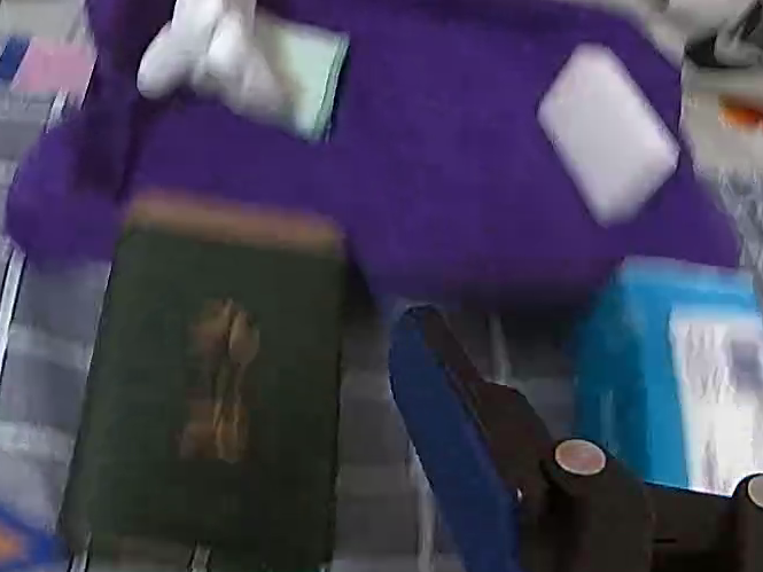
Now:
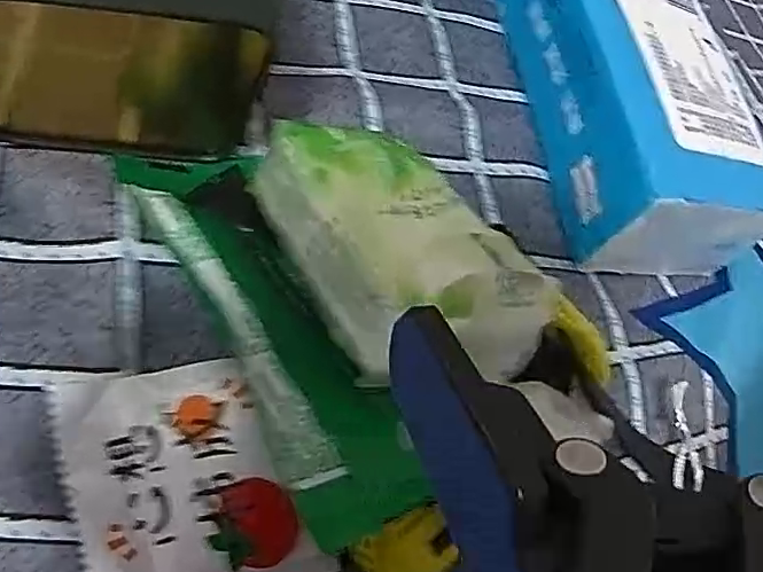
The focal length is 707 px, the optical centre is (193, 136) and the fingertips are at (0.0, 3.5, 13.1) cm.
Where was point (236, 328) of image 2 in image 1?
out of view
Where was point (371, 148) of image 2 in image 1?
out of view
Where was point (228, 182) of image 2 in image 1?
out of view
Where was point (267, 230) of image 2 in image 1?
out of view
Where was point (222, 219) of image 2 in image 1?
out of view
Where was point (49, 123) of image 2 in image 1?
[127, 544]
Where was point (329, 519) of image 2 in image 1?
out of view
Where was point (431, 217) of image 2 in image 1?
out of view
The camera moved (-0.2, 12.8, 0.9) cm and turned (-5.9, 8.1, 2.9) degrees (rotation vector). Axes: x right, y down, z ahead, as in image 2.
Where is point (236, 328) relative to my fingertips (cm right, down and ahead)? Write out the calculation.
In image 1: out of view, so can't triangulate
Depth ~ 16.7 cm
Right of the camera ~ 1.1 cm
Down from the camera ~ 4.7 cm
Offset = (right, down, depth) - fingertips = (1.1, 4.7, 16.7) - (0.0, 3.5, 13.1) = (1.1, 1.2, 3.6) cm
Would the fingertips close on that exact spot? no
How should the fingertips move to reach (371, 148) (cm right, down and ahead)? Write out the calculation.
In image 1: out of view, so can't triangulate
Depth ~ 17.5 cm
Right of the camera = (x - centre x) * depth / focal length = (371 - 193) * 17.5 / 707 = 4.4 cm
Down from the camera = (y - centre y) * depth / focal length = (148 - 136) * 17.5 / 707 = 0.3 cm
Offset = (right, down, depth) - fingertips = (4.4, 0.3, 17.5) - (0.0, 3.5, 13.1) = (4.4, -3.2, 4.4) cm
Would the fingertips close on that exact spot? no
